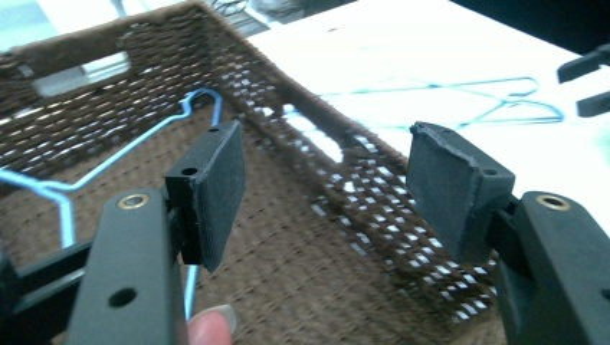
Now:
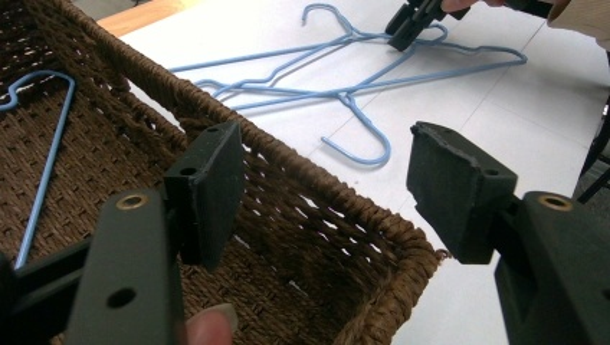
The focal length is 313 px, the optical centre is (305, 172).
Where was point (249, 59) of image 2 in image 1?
[357, 93]
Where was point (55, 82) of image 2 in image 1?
[206, 97]
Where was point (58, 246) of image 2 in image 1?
hidden
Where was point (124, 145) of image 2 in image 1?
[260, 156]
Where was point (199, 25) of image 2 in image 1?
[313, 57]
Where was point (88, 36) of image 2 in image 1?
[271, 75]
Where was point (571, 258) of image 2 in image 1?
on the gripper
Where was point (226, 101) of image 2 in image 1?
hidden
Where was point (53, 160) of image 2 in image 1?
hidden
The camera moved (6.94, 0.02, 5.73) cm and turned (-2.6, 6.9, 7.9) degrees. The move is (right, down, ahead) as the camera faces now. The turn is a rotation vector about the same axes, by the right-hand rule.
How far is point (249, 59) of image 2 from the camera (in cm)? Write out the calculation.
Match in image 1: (357, 93)
Lens distortion: small
Corrected for the turn = (357, 93) rotated by (2.6, -6.9, -7.9) degrees = (307, 75)
Parallax in x = 307 - 249 = 58 px
Pixels from centre = 307 - 305 = 2 px
Depth = (focal length × move right - pixels from centre × move ahead) / parallax = (313 × 6.94 - 2 × 5.73) / 58 = (2172.22 - 11.46) / 58 = 2160.76 / 58 = 37.3 cm
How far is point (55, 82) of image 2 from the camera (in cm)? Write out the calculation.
Match in image 1: (206, 97)
Lens distortion: small
Corrected for the turn = (206, 97) rotated by (2.6, -6.9, -7.9) degrees = (150, 96)
Parallax in x = 150 - 55 = 95 px
Pixels from centre = 150 - 305 = -155 px
Depth = (focal length × move right - pixels from centre × move ahead) / parallax = (313 × 6.94 - (-155) × 5.73) / 95 = (2172.22 - (-888.15)) / 95 = 3060.37 / 95 = 32.2 cm
